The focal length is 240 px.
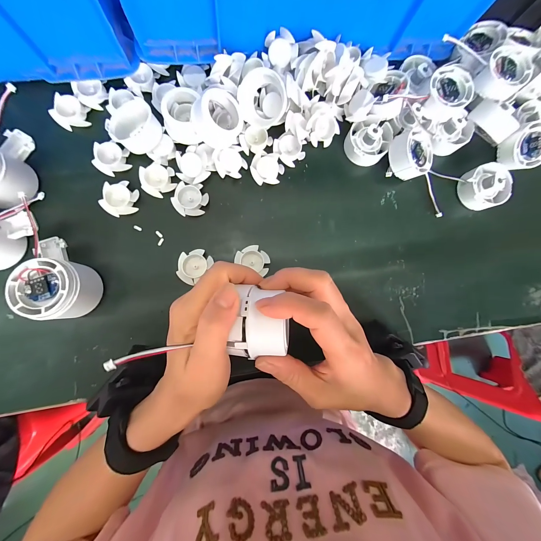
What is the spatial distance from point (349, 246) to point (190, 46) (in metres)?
0.297

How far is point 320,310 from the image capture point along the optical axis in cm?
14.4

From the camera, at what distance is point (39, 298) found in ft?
0.716

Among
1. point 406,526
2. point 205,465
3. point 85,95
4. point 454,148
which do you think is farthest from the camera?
point 454,148

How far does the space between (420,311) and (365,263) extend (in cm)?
9.1

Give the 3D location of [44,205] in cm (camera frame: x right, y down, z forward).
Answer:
(-26.5, -7.7, 27.7)

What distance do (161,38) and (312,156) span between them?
0.208 m

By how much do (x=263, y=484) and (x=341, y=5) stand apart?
48.4 cm

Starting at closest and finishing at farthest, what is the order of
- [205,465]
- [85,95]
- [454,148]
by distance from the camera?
[205,465] < [85,95] < [454,148]

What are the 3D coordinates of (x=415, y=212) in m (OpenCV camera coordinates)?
(0.192, -0.077, 0.312)

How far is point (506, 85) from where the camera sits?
0.282 metres

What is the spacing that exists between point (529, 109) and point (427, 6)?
0.196 m

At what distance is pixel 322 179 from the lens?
30.3 centimetres

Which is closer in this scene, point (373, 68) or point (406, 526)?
point (406, 526)

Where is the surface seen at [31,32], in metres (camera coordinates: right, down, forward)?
(-0.242, -0.241, 0.239)

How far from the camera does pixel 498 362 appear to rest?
3.540ft

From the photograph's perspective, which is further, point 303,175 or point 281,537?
point 303,175

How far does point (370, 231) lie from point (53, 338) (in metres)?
0.391

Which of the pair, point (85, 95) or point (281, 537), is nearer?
point (281, 537)

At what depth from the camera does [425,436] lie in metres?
0.263

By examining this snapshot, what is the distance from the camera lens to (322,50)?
26.0cm

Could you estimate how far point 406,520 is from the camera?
172 millimetres

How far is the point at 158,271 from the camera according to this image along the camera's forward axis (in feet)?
0.909
